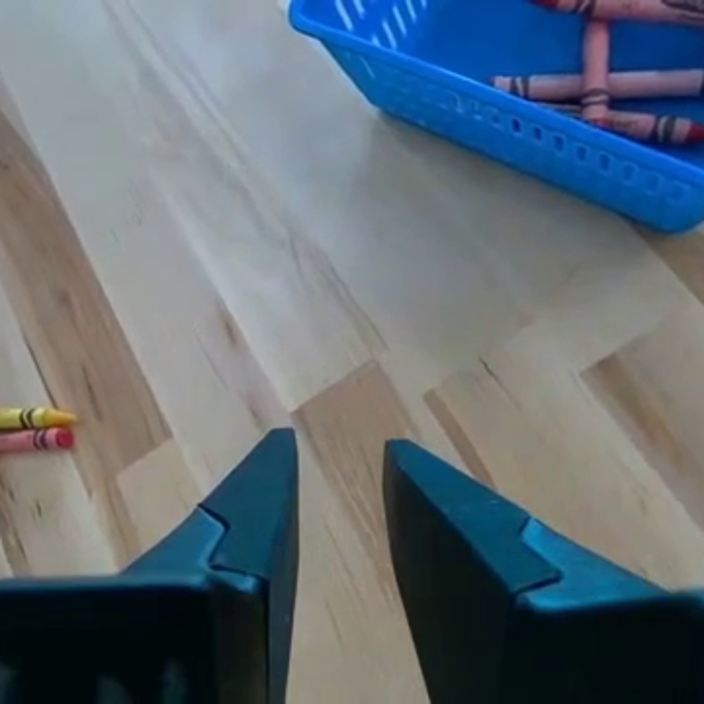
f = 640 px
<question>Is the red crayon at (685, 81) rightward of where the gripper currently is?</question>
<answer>Yes</answer>
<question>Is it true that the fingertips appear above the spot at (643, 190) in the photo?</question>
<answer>No</answer>
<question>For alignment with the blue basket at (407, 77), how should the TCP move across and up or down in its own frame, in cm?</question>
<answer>2.4 cm to the right and 6.7 cm up</answer>
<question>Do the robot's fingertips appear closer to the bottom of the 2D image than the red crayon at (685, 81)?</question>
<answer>Yes</answer>
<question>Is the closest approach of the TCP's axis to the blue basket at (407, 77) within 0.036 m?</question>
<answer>No</answer>
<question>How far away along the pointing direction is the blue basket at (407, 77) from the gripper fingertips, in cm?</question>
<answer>12.0 cm</answer>
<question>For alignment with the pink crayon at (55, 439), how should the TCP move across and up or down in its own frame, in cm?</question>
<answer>10.9 cm to the left and 6.9 cm down</answer>
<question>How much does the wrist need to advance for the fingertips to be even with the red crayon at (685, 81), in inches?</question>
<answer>5.2 in</answer>
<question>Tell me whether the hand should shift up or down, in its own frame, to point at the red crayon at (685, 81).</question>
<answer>Up</answer>
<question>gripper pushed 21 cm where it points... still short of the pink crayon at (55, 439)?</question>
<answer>No</answer>
